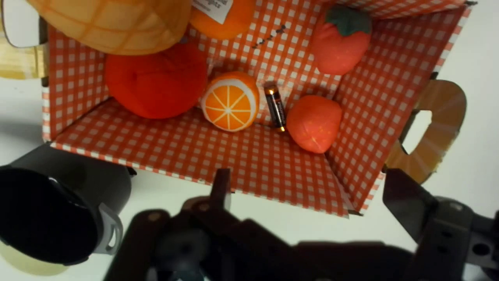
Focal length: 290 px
Operator: From this photo, how wide is the orange-slice plush at <230, 102>?
a. 5.3 cm
b. 9.1 cm
c. 15.8 cm
Robot: a.
Operator: How much is the distance from the battery at <275, 107> to the chequered box at <273, 168>?
a. 6.5 cm
b. 10.6 cm
Robot: a.
Operator: Tell me how far it is between the orange leafy plush at <117, 23> and the round red plush at <156, 81>.
a. 10.4 cm
b. 7.0 cm
Robot: b.
